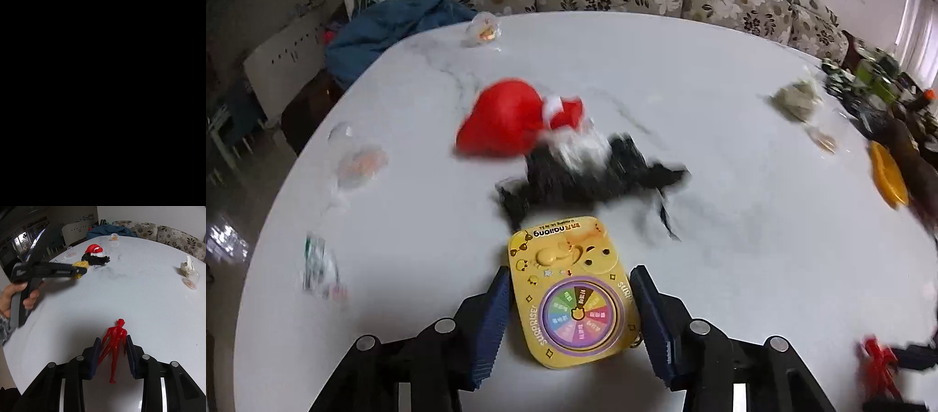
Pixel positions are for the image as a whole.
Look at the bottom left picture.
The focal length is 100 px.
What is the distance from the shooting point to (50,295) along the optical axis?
216mm

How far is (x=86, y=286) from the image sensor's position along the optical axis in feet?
0.679

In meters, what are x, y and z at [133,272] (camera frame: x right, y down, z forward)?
(0.070, -0.088, 0.215)

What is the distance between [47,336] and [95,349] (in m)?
0.109

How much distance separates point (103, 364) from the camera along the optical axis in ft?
0.363

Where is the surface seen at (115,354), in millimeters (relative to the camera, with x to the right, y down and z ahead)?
(15, 56, 111)

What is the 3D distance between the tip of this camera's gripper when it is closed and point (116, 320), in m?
0.034

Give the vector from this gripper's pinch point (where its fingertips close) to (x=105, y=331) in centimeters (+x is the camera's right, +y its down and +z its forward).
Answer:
(-1.1, -1.3, 1.1)

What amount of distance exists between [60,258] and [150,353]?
0.501 m

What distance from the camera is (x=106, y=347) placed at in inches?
4.65

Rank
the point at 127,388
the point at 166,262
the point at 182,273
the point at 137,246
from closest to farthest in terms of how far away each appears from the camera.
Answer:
the point at 127,388 < the point at 182,273 < the point at 166,262 < the point at 137,246

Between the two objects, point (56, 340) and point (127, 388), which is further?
point (56, 340)

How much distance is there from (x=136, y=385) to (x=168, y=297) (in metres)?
0.160

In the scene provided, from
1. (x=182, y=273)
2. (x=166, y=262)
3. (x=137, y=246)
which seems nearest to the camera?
(x=182, y=273)

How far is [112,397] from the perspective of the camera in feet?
0.266

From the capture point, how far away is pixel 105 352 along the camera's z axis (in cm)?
11.5

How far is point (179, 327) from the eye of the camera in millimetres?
117

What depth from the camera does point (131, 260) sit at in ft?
0.840

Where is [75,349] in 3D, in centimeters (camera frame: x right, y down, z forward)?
(-4.1, 5.7, 12.8)

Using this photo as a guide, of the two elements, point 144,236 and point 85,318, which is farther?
point 144,236

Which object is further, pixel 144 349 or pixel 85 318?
pixel 85 318

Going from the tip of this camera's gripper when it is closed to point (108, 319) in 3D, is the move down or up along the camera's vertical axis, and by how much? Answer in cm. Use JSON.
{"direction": "up", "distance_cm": 3.0}

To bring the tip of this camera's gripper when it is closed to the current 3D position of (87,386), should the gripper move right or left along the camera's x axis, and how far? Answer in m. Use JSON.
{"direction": "left", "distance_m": 0.036}

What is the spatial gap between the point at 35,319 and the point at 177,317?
0.912 ft

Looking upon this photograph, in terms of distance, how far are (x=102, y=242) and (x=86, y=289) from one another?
14.98 inches

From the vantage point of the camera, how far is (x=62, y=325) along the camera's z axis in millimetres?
158

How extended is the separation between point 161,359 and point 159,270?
0.214 metres
